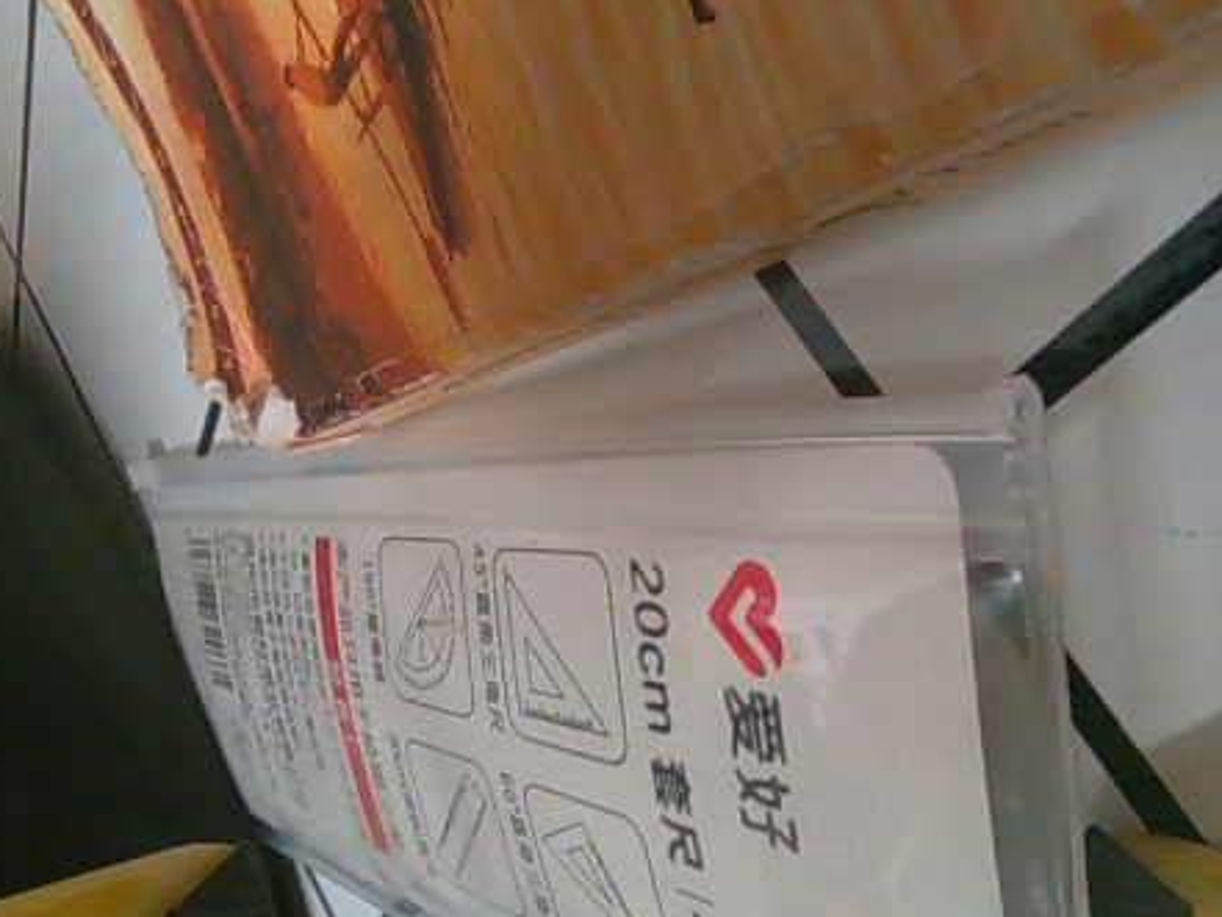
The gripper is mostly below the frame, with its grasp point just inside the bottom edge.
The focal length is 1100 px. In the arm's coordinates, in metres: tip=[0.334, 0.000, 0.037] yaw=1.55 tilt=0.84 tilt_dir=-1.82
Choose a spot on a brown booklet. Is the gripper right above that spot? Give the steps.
Brown booklet: pixel (455, 81)
Where the gripper would land: (814, 810)
Error right in the picture ≈ -0.030 m
Error up in the picture ≈ 0.066 m
Picture right, in the arm's axes = (cos(yaw), sin(yaw)) = (cos(1.55), sin(1.55)) = (0.021, 1.000)
Picture up, in the arm's axes = (-sin(yaw), cos(yaw)) = (-1.000, 0.021)
Move = error right * picture right + error up * picture up = -0.030 * (0.021, 1.000) + 0.066 * (-1.000, 0.021) = (-0.067, -0.029) m
New position = tip + move = (0.334, 0.000) + (-0.067, -0.029) = (0.267, -0.029) m
Distance to move = sqrt((-0.067)^2 + (-0.029)^2) = 0.073 m
Lined up (within 0.02 m)? 0.073 >= 0.02, so no
